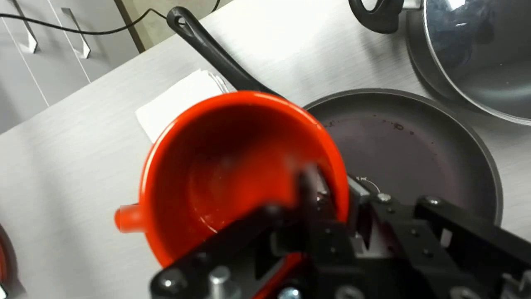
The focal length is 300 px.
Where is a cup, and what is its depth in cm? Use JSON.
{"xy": [207, 166], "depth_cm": 20.2}
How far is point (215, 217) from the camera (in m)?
0.202
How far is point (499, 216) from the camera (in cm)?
36.4
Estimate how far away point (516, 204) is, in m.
0.414
